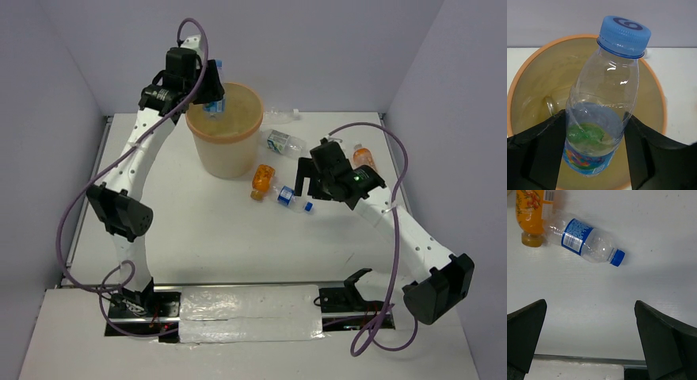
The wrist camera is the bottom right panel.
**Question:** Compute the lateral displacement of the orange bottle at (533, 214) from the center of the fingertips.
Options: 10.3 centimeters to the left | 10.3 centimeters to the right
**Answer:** 10.3 centimeters to the left

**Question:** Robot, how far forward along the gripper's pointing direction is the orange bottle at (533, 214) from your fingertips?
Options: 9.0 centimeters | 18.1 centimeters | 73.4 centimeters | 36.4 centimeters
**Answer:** 18.1 centimeters

